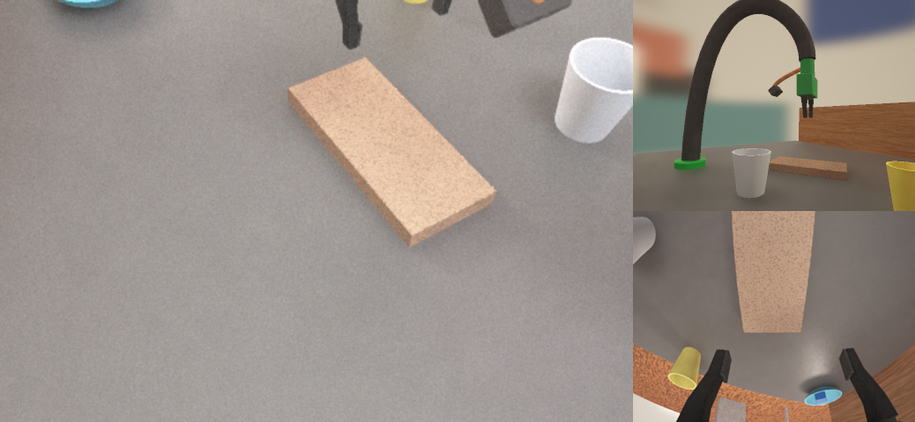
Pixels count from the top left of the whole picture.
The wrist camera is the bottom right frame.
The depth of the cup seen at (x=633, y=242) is 5.4 inches.
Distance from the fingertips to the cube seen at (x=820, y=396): 16.7 inches.
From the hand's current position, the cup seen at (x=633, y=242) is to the left.
